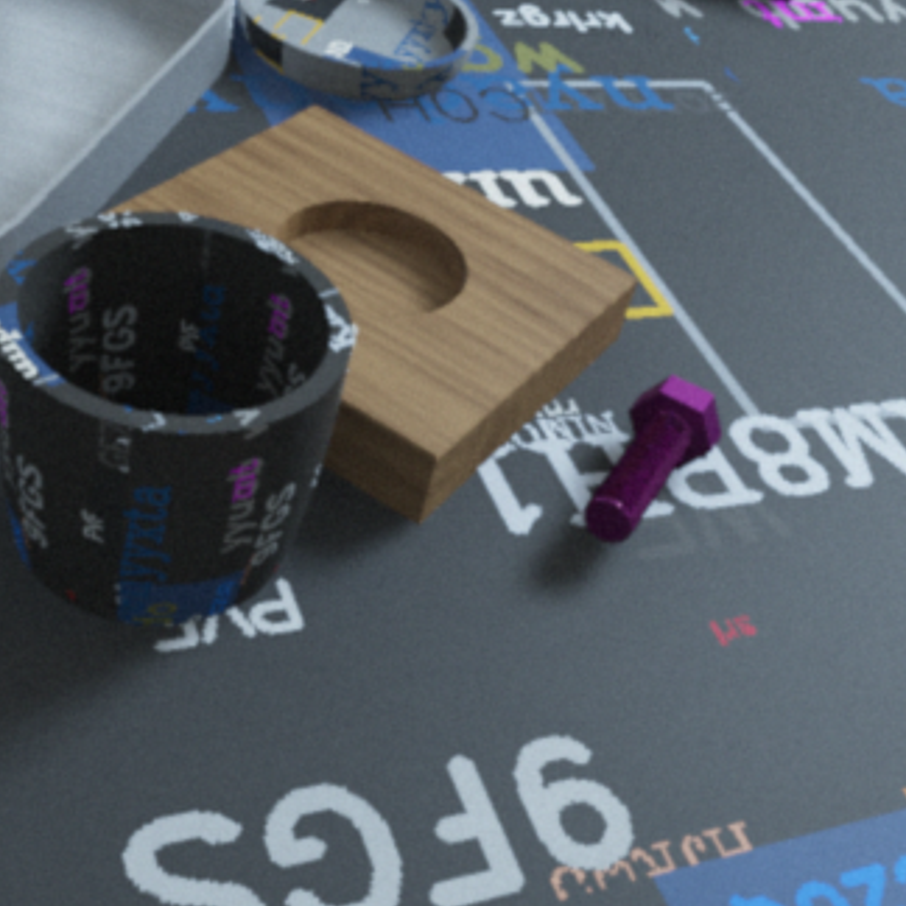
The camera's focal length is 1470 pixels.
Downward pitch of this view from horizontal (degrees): 41
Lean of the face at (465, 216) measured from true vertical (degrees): 90
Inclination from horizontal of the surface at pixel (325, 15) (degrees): 0
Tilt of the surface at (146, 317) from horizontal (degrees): 86
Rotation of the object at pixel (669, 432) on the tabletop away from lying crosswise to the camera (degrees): 62
